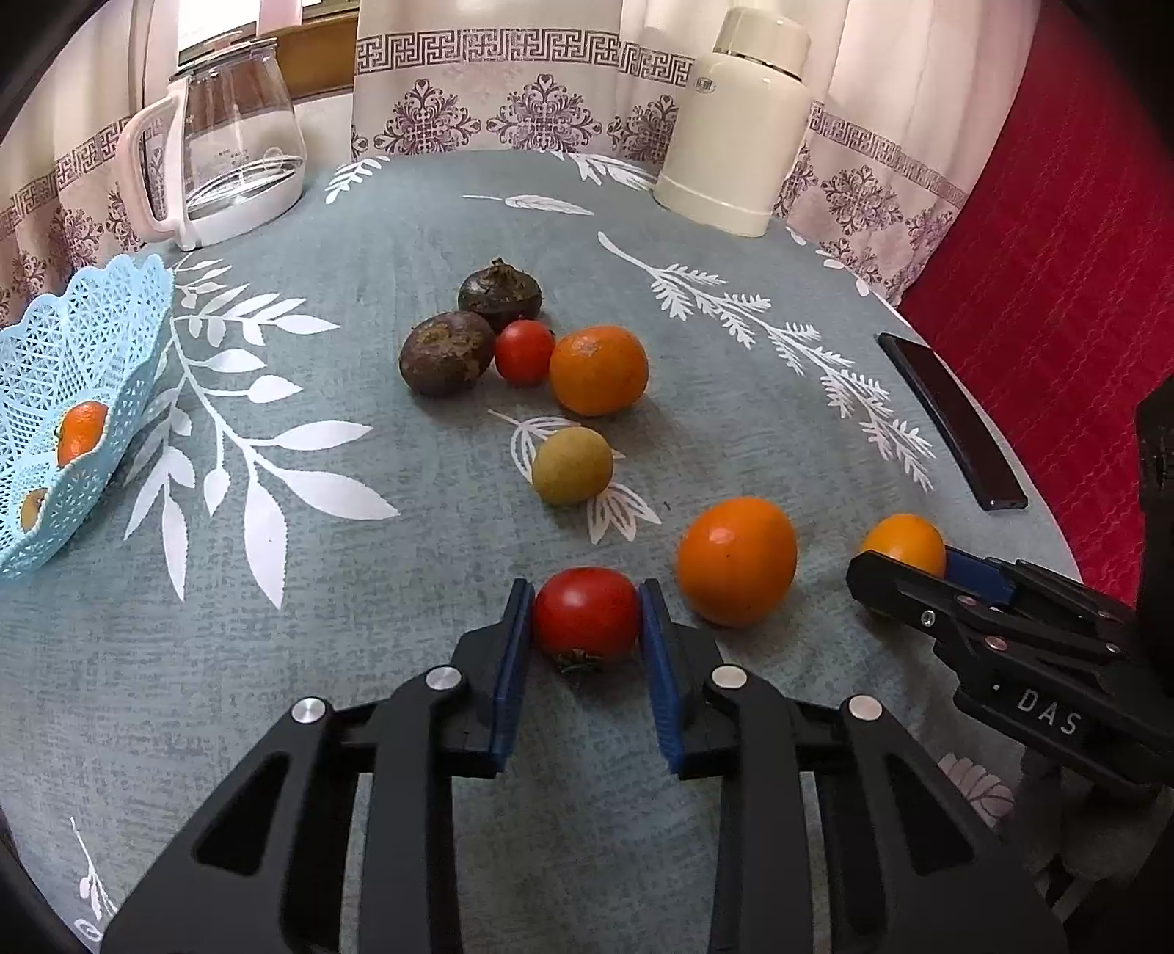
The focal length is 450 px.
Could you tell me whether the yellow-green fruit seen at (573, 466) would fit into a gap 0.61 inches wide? No
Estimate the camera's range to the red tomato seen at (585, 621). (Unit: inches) About 4.3 inches
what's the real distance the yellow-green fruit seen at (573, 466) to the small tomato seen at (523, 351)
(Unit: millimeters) About 62 millimeters
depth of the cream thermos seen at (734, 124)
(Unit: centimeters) About 29.5 centimeters
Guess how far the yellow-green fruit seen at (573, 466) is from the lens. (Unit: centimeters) About 14.4 centimeters
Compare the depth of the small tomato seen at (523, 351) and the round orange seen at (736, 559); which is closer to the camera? The round orange
